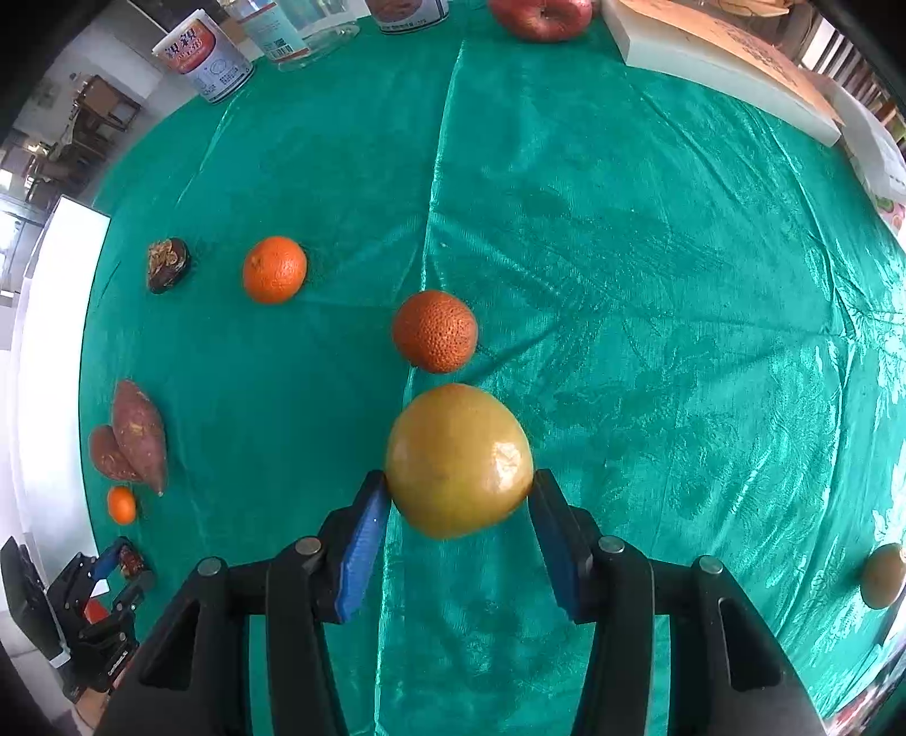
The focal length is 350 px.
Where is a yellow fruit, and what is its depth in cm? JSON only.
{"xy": [457, 469], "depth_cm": 9.7}
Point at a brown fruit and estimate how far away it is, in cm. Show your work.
Location: (435, 330)
Edge pixels: (396, 312), (474, 351)
Size in the image = sqrt((474 - 396)^2 + (351 - 312)^2) = 87 px
Physical size: about 3.0 cm
Depth = focal length * physical size / size in the image = 350 * 3.0 / 87 = 12.1 cm
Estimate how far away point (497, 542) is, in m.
0.133
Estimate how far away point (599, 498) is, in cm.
12.7
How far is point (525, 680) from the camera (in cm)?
12.5
